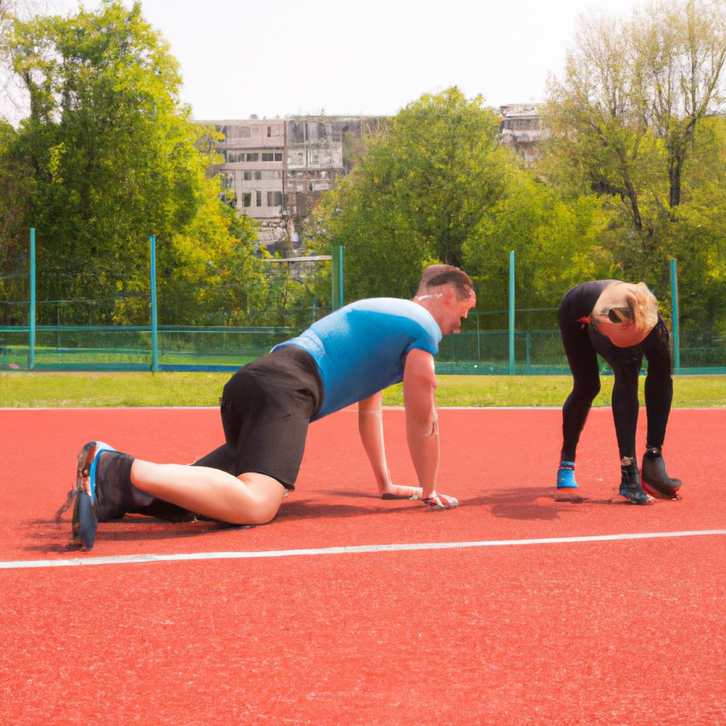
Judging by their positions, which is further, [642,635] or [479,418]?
[479,418]

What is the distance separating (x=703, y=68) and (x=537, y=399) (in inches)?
1143

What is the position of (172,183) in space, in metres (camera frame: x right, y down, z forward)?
(-8.29, -7.80, 46.28)

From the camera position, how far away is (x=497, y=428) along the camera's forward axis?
36.7ft

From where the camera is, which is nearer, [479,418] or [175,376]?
[479,418]

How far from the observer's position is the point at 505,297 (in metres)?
41.4

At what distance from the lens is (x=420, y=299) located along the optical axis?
5.74 metres

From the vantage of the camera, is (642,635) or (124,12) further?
(124,12)

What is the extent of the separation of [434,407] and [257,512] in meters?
1.10

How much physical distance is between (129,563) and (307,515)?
1482 millimetres

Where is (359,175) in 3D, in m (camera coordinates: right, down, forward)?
(-0.18, -9.53, 54.16)

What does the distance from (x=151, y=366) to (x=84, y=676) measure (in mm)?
22137

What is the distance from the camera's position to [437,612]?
3.72 metres

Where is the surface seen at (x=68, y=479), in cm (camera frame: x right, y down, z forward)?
(-201, 80, 727)

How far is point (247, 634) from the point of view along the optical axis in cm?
344

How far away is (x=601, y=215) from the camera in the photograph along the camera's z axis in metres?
41.1

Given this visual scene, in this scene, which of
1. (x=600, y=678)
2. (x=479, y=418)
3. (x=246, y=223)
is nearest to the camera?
(x=600, y=678)

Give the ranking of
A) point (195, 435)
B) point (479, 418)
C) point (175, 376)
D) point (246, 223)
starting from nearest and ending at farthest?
1. point (195, 435)
2. point (479, 418)
3. point (175, 376)
4. point (246, 223)

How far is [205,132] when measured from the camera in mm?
52844

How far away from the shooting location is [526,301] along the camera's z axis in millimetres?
38688

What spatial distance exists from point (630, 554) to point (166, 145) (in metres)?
44.0

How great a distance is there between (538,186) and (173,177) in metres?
15.9

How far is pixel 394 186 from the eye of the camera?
50.8 m
